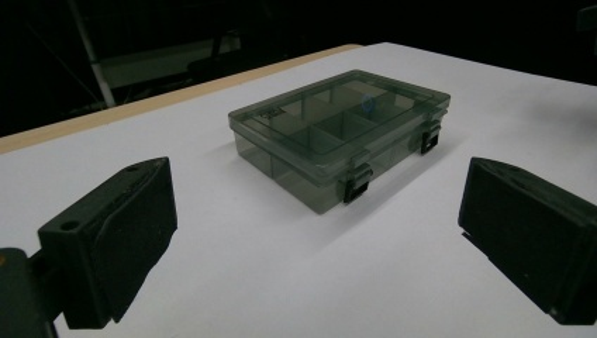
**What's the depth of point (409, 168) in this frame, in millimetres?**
approximately 305 mm

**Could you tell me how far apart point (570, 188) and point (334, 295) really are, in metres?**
approximately 0.252 m

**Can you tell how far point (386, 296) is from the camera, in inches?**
approximately 7.6 in

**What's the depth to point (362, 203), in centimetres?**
approximately 26.5 cm

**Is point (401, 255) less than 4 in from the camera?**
no

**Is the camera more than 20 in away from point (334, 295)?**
no

